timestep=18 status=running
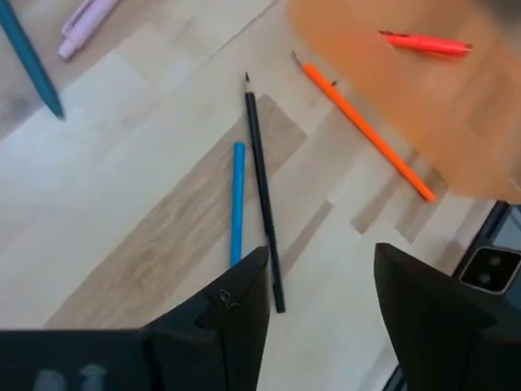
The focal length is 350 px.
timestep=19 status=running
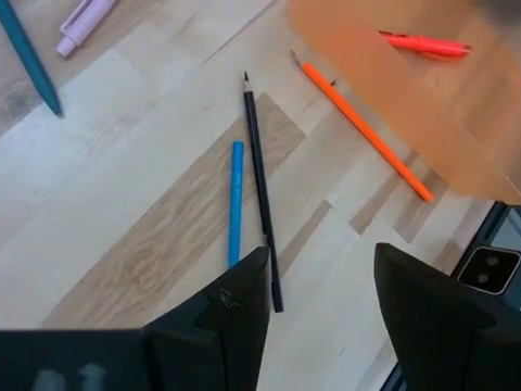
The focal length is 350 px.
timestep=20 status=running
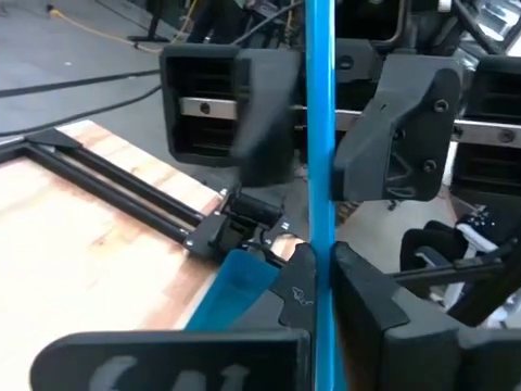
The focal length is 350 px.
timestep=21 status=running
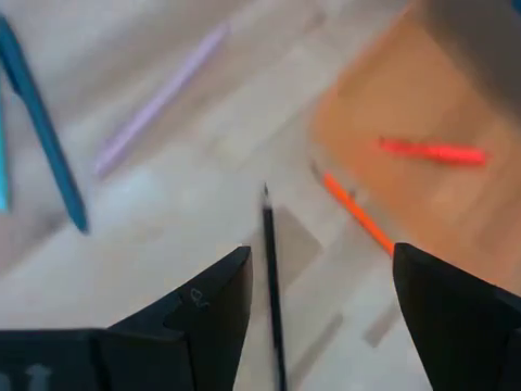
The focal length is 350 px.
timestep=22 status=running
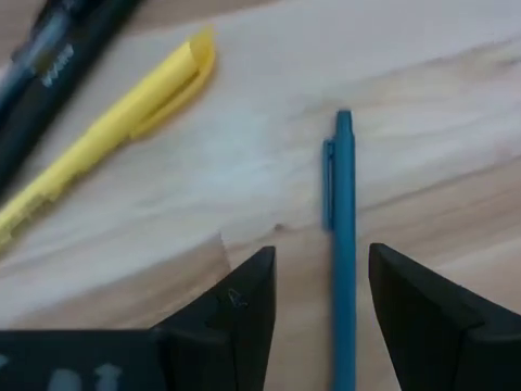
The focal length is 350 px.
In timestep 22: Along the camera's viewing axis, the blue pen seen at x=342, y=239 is 142 mm out.
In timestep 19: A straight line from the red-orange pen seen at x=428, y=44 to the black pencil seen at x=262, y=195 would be 203 mm long.
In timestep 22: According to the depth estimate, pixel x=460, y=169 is 148 mm from the camera.
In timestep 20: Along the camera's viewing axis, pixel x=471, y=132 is 145 mm out.
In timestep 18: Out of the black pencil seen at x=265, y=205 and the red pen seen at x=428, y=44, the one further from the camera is the red pen.
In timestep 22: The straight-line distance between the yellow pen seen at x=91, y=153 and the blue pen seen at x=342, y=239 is 105 mm.
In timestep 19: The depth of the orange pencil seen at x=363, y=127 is 281 mm.
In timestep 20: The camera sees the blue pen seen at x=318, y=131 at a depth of 94 mm.
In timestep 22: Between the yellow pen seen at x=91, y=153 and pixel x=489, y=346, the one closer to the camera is pixel x=489, y=346.
